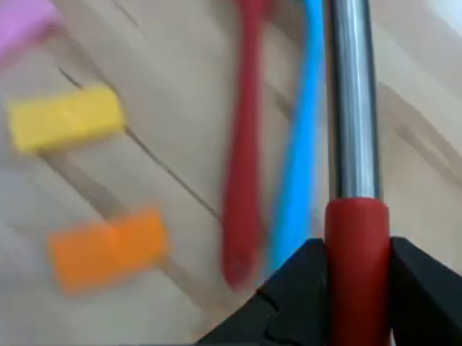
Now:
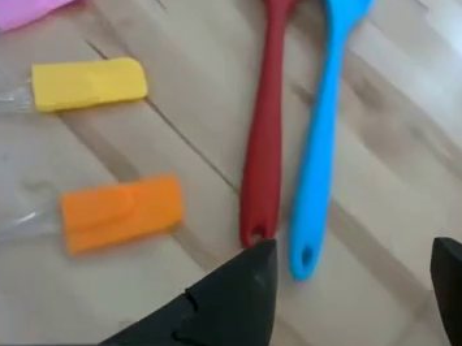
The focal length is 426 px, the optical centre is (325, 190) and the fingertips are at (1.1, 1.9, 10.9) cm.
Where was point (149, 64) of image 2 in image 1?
[123, 89]
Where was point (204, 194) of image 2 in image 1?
[186, 223]
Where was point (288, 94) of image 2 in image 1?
[266, 109]
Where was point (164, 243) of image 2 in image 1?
[149, 273]
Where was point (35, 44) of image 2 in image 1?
[11, 80]
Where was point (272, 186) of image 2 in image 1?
[251, 213]
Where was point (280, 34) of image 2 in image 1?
[256, 41]
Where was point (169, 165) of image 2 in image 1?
[150, 196]
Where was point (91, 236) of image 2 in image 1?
[80, 274]
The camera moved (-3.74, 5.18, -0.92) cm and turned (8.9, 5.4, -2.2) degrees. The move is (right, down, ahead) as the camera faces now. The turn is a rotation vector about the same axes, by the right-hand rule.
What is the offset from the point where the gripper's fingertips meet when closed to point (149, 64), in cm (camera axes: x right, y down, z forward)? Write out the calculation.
Same point in image 1: (123, 89)
Lens distortion: small
Without the rotation = (123, 89) rotated by (-8.9, -5.4, 2.2) degrees = (80, 145)
Parallax in y = 145 − 64 = 81 px
Pixels from centre = 145 − 190 = -45 px
Depth = (focal length × move down − pixels from centre × move ahead) ÷ parallax = (426 × 5.18 − (-45) × (-0.92)) ÷ 81 = (2206.68 − 41.4) ÷ 81 = 2165.28 ÷ 81 = 26.7 cm
Right of the camera = (x − centre x) × depth ÷ focal length = (149 − 325) × 26.7 ÷ 426 = -11.0 cm
Down from the camera = (y − centre y) × depth ÷ focal length = (64 − 190) × 26.7 ÷ 426 = -7.9 cm
From the fingertips = (right, down, depth) − fingertips = (-11.0, -7.9, 26.7) − (1.1, 1.9, 10.9) = (-12.1, -9.8, 15.8) cm
Between the fingers? no
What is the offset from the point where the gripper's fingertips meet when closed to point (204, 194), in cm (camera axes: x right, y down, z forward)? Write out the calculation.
Same point in image 1: (186, 223)
Lens distortion: small
Without the rotation = (186, 223) rotated by (-8.9, -5.4, 2.2) degrees = (133, 287)
Parallax in y = 287 − 194 = 93 px
Pixels from centre = 287 − 190 = 97 px
Depth = (focal length × move down − pixels from centre × move ahead) ÷ parallax = (426 × 5.18 − 97 × (-0.92)) ÷ 93 = (2206.68 − (-89.24)) ÷ 93 = 2295.92 ÷ 93 = 24.7 cm
Right of the camera = (x − centre x) × depth ÷ focal length = (204 − 325) × 24.7 ÷ 426 = -7.0 cm
Down from the camera = (y − centre y) × depth ÷ focal length = (194 − 190) × 24.7 ÷ 426 = 0.2 cm
From the fingertips = (right, down, depth) − fingertips = (-7.0, 0.2, 24.7) − (1.1, 1.9, 10.9) = (-8.1, -1.7, 13.8) cm
Between the fingers? no
